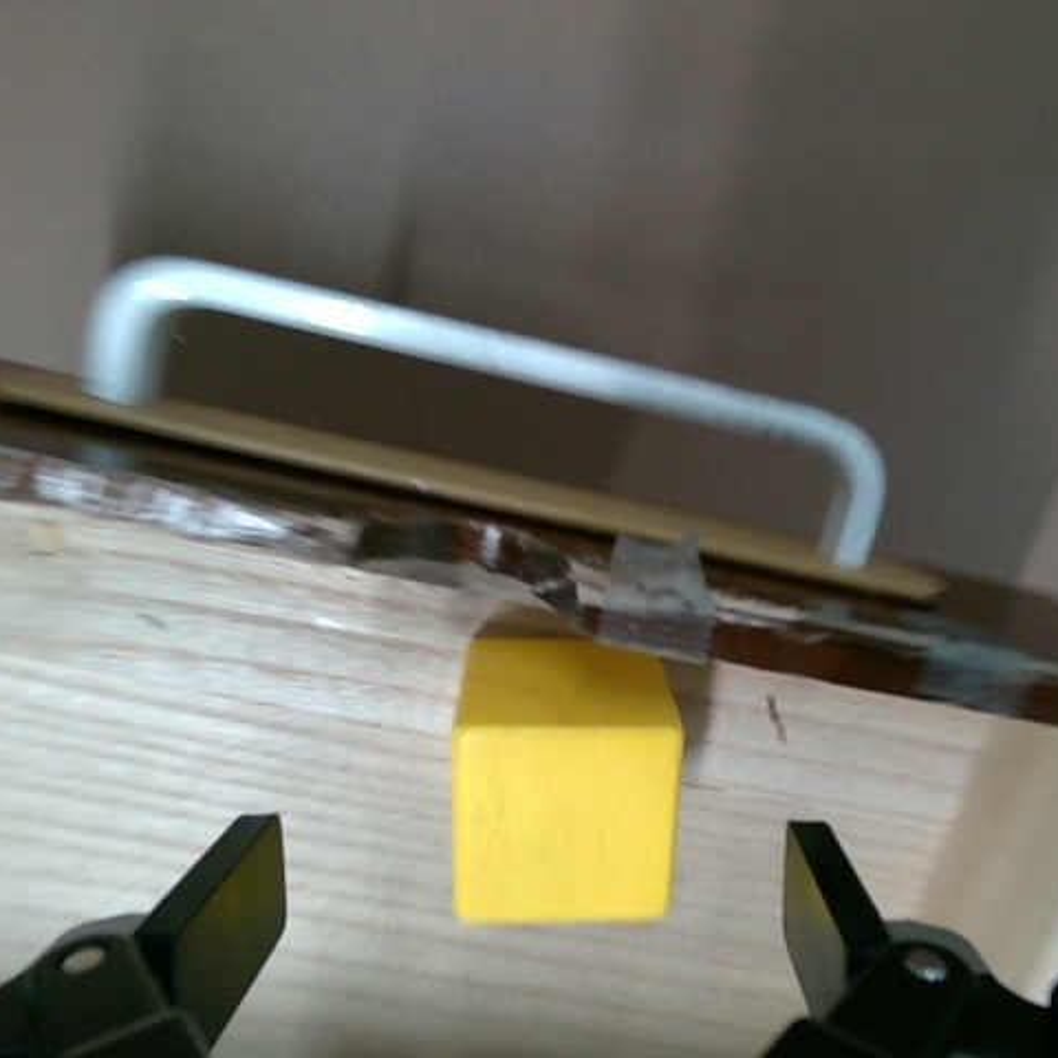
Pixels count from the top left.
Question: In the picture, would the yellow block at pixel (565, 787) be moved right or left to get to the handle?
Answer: Left.

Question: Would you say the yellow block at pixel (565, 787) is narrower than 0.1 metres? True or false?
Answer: True.

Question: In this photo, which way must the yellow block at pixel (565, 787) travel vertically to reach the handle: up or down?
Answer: Up.

